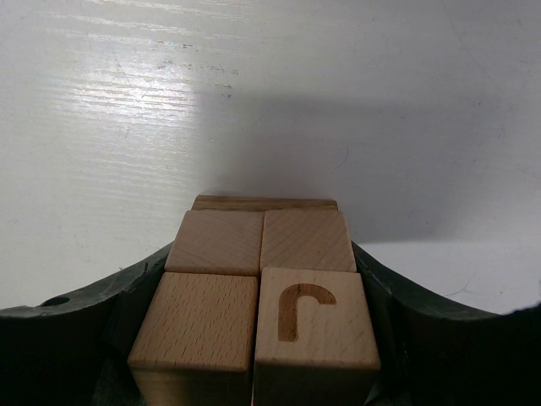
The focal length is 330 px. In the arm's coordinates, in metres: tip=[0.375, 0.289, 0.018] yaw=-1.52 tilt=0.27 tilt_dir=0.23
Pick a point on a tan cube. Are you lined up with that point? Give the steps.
Tan cube: at (316, 350)
Going straight down, the gripper lands at: (266, 235)
Gap right in the picture ~ 0.018 m
Gap up in the picture ~ 0.026 m, ignoring height (the point only appears below the landing spot because of the viewpoint)
Picture right, in the arm's axes = (cos(yaw), sin(yaw)) = (cos(-1.52), sin(-1.52)) = (0.051, -0.999)
Picture up, in the arm's axes = (-sin(yaw), cos(yaw)) = (0.999, 0.051)
Move = gap right * picture right + gap up * picture up = 0.018 * (0.051, -0.999) + 0.026 * (0.999, 0.051) = (0.027, -0.017) m
Target = tip + move = (0.375, 0.289) + (0.027, -0.017) = (0.402, 0.272) m
Distance to move = sqrt(0.027**2 + (-0.017)**2) = 0.032 m
Lined up (within 0.02 m)? 0.032 >= 0.02, so no
